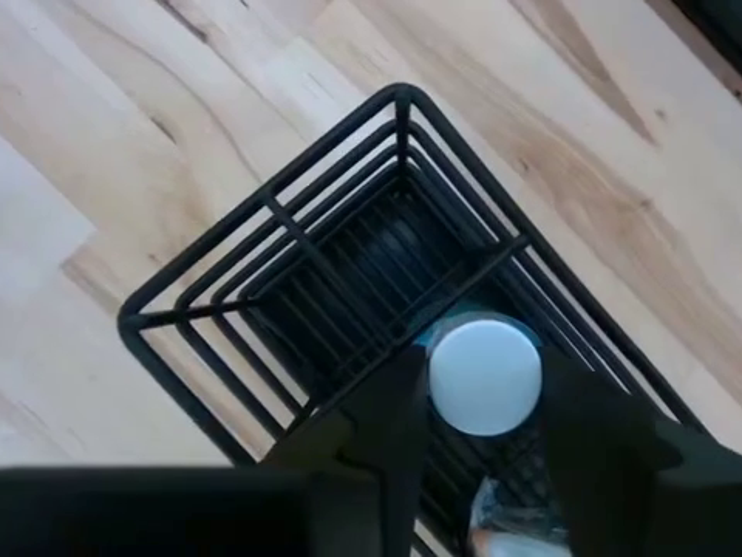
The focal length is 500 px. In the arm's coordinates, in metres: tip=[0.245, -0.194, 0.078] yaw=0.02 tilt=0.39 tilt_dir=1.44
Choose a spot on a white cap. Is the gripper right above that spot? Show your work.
White cap: pixel (486, 379)
Spot straight below the gripper: (481, 365)
Error right in the image ~ -0.001 m
Error up in the image ~ -0.001 m
Image right, in the arm's axes = (cos(yaw), sin(yaw)) = (cos(0.02), sin(0.02)) = (1.000, 0.020)
Image up, in the arm's axes = (-sin(yaw), cos(yaw)) = (-0.020, 1.000)
Move = error right * image right + error up * image up = -0.001 * (1.000, 0.020) + (-0.001) * (-0.020, 1.000) = (-0.001, -0.001) m
Goal = tip + move = (0.245, -0.194) + (-0.001, -0.001) = (0.244, -0.195) m
Distance to move = sqrt((-0.001)**2 + (-0.001)**2) = 0.001 m
Lined up (within 0.02 m)? 0.001 < 0.02, so yes
